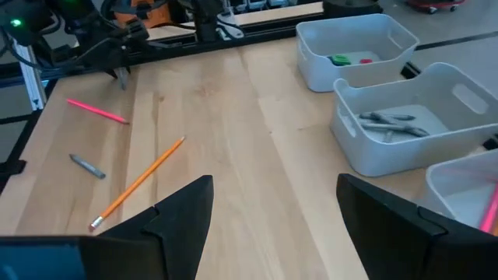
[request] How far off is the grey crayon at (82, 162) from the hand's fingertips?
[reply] 39.7 centimetres
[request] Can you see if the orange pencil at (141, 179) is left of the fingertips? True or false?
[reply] True
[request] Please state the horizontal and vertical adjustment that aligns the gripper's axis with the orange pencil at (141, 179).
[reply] Left 17.2 centimetres, down 12.7 centimetres
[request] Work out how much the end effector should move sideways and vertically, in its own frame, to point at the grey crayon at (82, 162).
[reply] Left 27.7 centimetres, down 11.5 centimetres
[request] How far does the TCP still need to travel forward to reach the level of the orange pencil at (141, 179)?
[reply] 23.1 centimetres
